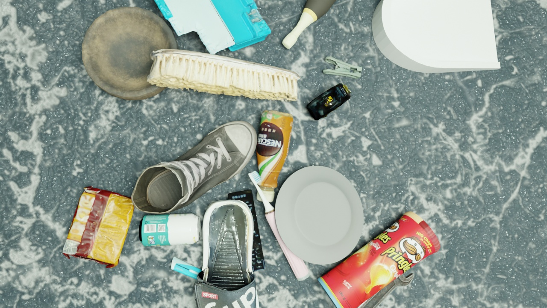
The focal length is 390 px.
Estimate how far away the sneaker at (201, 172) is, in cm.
67.2
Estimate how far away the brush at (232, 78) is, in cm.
67.8
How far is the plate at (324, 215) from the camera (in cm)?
71.0
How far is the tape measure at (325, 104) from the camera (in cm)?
73.3
